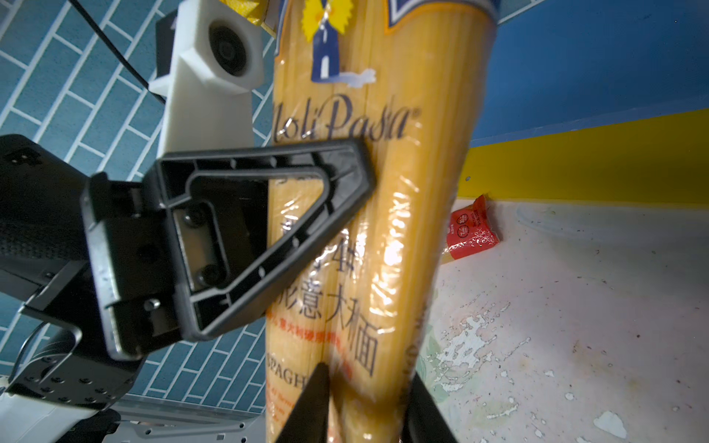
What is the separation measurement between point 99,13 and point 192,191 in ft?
1.88

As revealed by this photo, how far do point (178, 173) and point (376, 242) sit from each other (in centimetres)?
7.8

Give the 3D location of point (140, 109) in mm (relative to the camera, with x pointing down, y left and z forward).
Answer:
(-206, 396, 448)

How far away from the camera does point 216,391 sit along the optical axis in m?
0.64

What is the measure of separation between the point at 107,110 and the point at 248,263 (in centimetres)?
55.6

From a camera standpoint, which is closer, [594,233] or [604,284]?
[604,284]

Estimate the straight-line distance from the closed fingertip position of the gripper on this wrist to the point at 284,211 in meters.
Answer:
0.06

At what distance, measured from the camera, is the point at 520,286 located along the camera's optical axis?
13.30 inches

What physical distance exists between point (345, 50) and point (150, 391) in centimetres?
79.7

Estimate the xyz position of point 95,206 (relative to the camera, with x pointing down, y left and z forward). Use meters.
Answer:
(-0.008, 0.091, 0.086)

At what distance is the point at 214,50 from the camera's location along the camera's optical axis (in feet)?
0.34

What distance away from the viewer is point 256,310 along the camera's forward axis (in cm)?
9.1

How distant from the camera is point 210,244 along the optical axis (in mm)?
96

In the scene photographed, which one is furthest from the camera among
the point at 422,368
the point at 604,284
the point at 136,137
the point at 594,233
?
the point at 136,137

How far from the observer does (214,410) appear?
645mm

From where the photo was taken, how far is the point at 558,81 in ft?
0.85

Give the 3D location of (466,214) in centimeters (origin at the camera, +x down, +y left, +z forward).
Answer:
(-2.8, -18.1, 42.8)

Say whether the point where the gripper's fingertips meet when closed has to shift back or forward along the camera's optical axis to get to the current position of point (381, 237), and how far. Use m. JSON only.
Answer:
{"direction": "back", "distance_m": 0.030}

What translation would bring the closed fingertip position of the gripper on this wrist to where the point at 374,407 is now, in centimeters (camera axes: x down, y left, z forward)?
(-0.6, -0.5, -2.6)

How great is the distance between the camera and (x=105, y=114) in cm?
43.3

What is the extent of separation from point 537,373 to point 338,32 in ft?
1.18

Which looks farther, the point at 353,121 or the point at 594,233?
the point at 594,233

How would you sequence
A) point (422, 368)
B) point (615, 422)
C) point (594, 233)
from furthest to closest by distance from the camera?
point (422, 368), point (594, 233), point (615, 422)

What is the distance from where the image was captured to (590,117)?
0.22 metres

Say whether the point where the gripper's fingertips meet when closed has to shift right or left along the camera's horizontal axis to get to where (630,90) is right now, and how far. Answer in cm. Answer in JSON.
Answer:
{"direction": "right", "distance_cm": 21.9}

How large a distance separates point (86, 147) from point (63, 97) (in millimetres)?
73

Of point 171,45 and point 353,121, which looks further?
point 171,45
